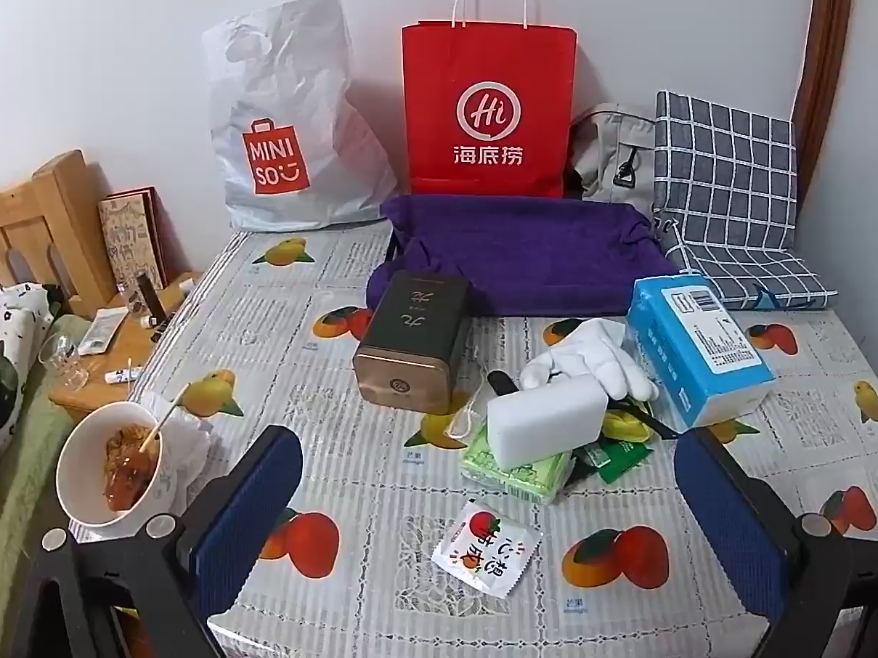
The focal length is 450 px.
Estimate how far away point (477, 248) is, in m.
0.574
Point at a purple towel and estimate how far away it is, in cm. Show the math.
Location: (531, 255)
Endpoints: (390, 253), (667, 260)
Span in the image = √((667 - 390)² + (260 - 253)²) = 277 px
True span ≈ 34.7 cm
Depth = focal length × true span / span in the image = 450 × 34.7 / 277 = 56.4 cm
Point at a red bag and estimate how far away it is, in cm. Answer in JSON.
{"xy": [486, 88], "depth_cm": 54.0}
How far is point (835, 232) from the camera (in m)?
0.635
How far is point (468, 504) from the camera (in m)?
0.313
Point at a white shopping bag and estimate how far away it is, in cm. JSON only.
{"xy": [301, 160], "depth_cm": 50.1}
